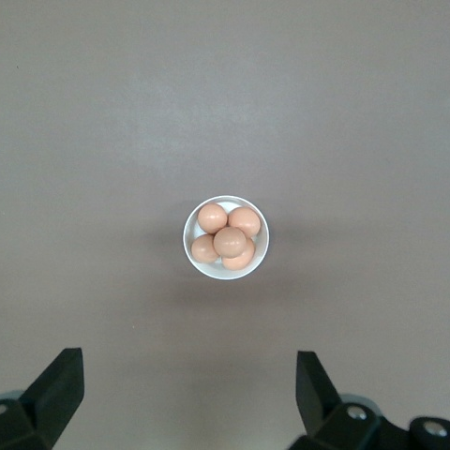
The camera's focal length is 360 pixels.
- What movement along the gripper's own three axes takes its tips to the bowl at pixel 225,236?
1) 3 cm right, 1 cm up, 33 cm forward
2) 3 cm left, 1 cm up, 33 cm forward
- 1
